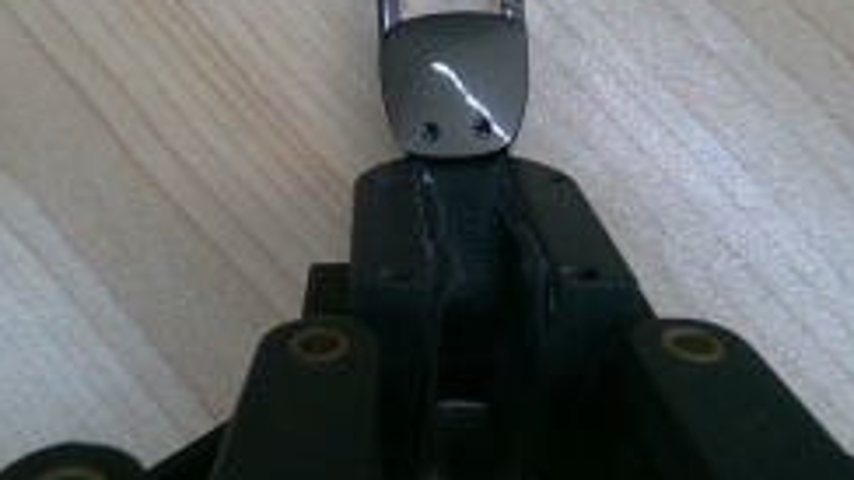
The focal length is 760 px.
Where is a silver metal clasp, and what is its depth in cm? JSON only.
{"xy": [453, 54], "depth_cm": 9.2}
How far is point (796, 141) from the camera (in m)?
0.119
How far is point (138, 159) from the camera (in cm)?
12.4
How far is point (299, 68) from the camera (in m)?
0.124
